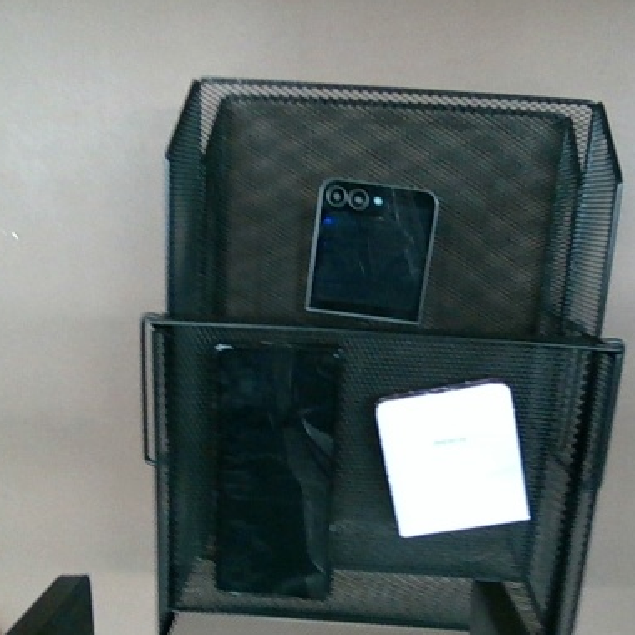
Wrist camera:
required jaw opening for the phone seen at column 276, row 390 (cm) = 7.0
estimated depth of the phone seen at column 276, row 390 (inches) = 15.0
